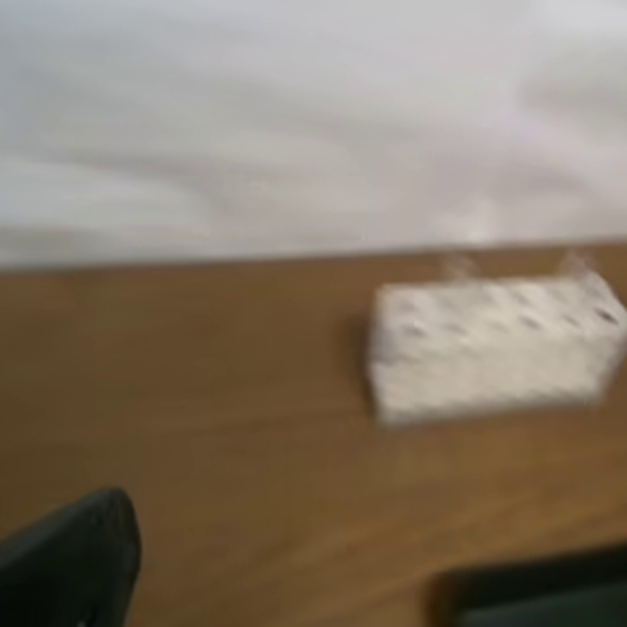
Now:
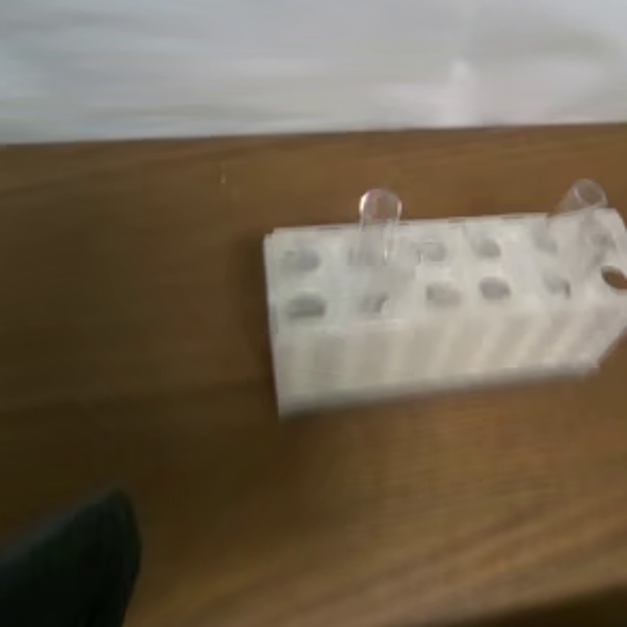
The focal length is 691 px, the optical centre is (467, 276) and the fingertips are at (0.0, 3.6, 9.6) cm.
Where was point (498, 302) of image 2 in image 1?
[534, 330]
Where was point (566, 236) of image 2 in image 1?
[569, 290]
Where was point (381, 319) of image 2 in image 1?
[460, 341]
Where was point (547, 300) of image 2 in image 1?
[564, 328]
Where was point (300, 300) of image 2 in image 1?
[408, 328]
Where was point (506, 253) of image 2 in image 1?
[534, 301]
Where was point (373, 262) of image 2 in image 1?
[450, 306]
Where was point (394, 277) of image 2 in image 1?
[465, 314]
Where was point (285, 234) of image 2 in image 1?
[391, 288]
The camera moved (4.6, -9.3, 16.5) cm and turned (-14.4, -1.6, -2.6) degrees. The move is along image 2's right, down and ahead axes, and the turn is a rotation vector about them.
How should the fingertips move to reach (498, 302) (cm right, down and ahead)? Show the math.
Match in image 1: (534, 330)
Lens distortion: small
Corrected for the turn = (534, 330) rotated by (14.4, 1.6, 2.6) degrees = (556, 158)
Disparity in y = 158 - 302 = -144 px
Pixels from centre = 158 - 276 = -118 px
Depth = (focal length · move down - pixels from centre · move ahead) / disparity = (691 · (-9.3) - (-118) · 16.5) / (-144) = (-6426.3 - (-1947)) / (-144) = -4479.3 / (-144) = 31.1 cm
Right of the camera = (x - centre x) · depth / focal length = (498 - 467) · 31.1 / 691 = 1.4 cm
Down from the camera = (y - centre y) · depth / focal length = (302 - 276) · 31.1 / 691 = 1.2 cm
From the fingertips = (right, down, depth) - fingertips = (1.4, 1.2, 31.1) - (0.0, 3.6, 9.6) = (1.4, -2.4, 21.5) cm
Would closing now pinch that exact spot? no
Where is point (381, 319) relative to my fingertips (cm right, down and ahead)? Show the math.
Match in image 1: (460, 341)
Lens distortion: small
Corrected for the turn = (460, 341) rotated by (14.4, 1.6, 2.6) degrees = (480, 166)
Disparity in y = 166 - 319 = -153 px
Pixels from centre = 166 - 276 = -110 px
Depth = (focal length · move down - pixels from centre · move ahead) / disparity = (691 · (-9.3) - (-110) · 16.5) / (-153) = (-6426.3 - (-1815)) / (-153) = -4611.3 / (-153) = 30.1 cm
Right of the camera = (x - centre x) · depth / focal length = (381 - 467) · 30.1 / 691 = -3.7 cm
Down from the camera = (y - centre y) · depth / focal length = (319 - 276) · 30.1 / 691 = 1.9 cm
From the fingertips = (right, down, depth) - fingertips = (-3.7, 1.9, 30.1) - (0.0, 3.6, 9.6) = (-3.7, -1.7, 20.5) cm
Would closing now pinch that exact spot? no
